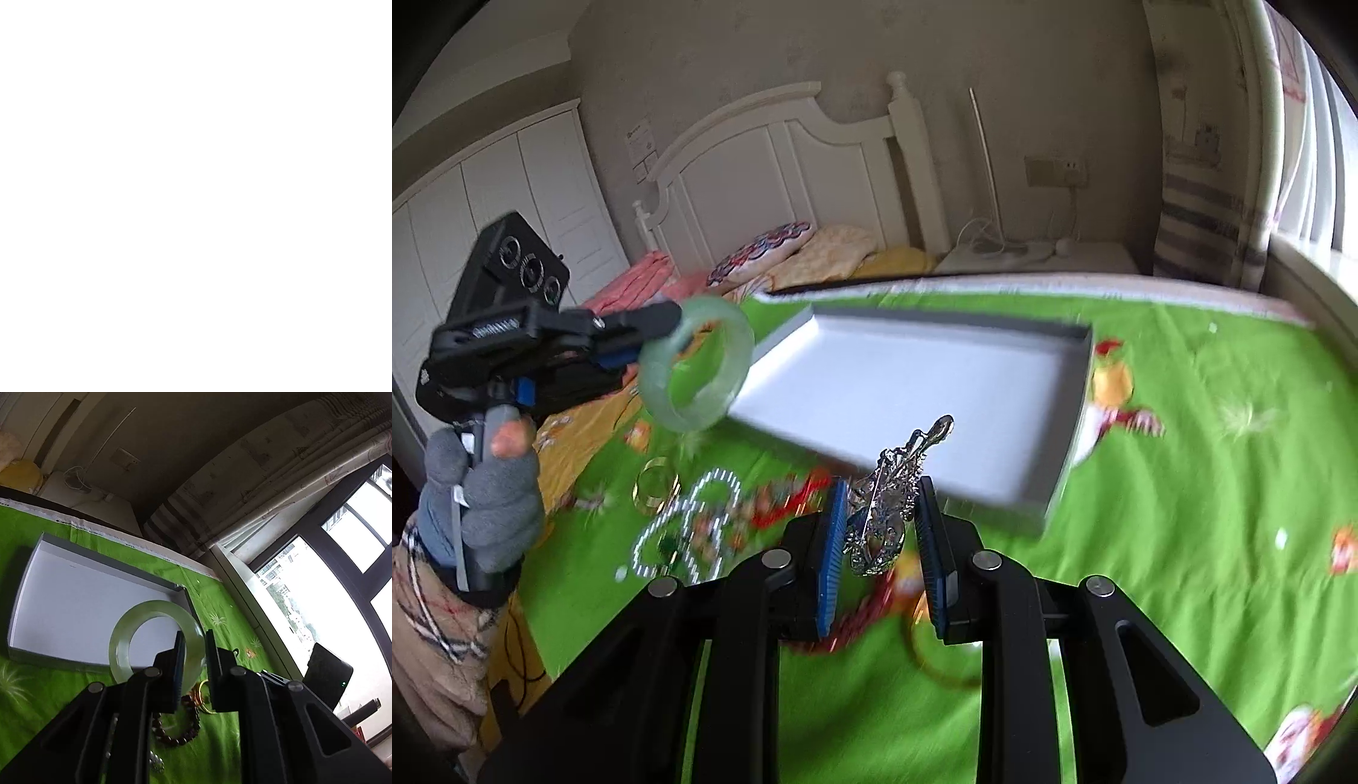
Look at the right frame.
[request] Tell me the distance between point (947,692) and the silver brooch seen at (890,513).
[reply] 87mm.
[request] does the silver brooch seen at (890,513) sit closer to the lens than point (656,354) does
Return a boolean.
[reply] True
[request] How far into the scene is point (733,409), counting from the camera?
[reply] 324mm.
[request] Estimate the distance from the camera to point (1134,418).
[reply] 203mm.
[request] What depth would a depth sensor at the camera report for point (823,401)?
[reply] 301mm.
